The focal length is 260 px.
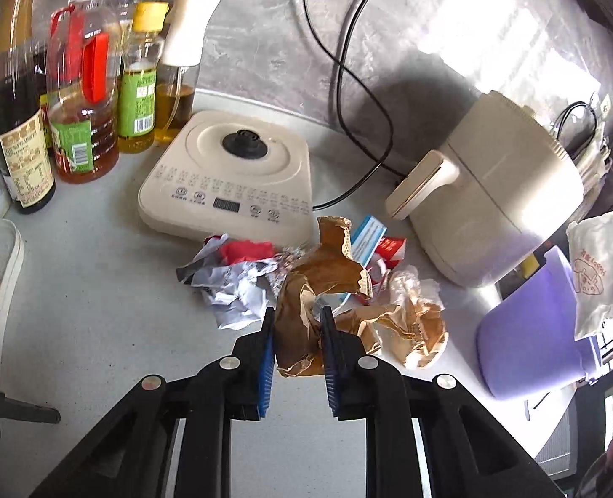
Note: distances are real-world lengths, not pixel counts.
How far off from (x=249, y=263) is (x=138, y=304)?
3.84 inches

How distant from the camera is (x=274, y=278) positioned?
192 millimetres

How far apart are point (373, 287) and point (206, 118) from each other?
301mm

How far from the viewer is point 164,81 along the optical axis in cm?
22.2

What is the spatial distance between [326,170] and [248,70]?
7.54 inches

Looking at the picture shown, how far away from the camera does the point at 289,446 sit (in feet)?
0.48

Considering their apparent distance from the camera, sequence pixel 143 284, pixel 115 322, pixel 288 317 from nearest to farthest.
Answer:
pixel 288 317
pixel 115 322
pixel 143 284

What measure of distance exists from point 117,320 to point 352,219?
286 mm

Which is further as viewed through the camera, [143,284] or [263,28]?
[263,28]

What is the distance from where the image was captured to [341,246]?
135mm

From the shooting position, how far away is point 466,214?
284 mm

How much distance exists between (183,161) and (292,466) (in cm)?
29.3

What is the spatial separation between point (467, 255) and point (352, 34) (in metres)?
0.34

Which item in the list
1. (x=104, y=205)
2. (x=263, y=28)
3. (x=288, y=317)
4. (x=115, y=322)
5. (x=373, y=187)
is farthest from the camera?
(x=373, y=187)

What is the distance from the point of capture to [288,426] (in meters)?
0.16

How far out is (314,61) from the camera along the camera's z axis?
29.2 centimetres

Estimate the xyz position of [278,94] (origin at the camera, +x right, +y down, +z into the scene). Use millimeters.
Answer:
(-39, -227, 329)

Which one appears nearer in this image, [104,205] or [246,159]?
[104,205]

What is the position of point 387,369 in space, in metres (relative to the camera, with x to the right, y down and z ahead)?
(0.026, 0.038, 0.073)

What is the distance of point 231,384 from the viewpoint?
7.0 centimetres

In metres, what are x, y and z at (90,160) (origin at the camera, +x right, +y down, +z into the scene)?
(-0.218, -0.091, 0.183)

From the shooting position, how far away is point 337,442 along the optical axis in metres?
0.16
